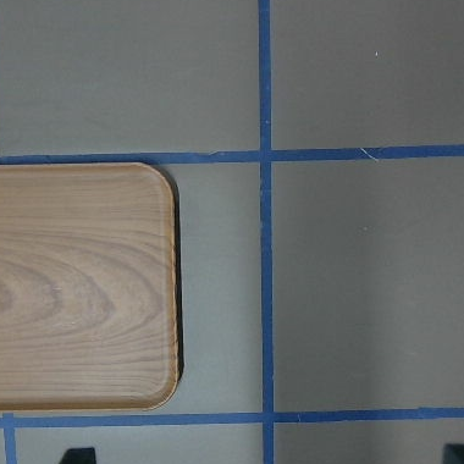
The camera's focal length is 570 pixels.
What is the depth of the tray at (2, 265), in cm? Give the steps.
Real size ≈ 22.3 cm
Endpoints: (1, 166), (4, 409)
Apparent size = √((4 − 1)² + (409 − 166)²) = 243 px
Depth = focal length × real size ÷ apparent size = 570 × 22.3 ÷ 243 = 52.3 cm
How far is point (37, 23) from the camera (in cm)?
48.5
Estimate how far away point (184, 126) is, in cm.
49.5
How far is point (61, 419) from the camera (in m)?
0.53
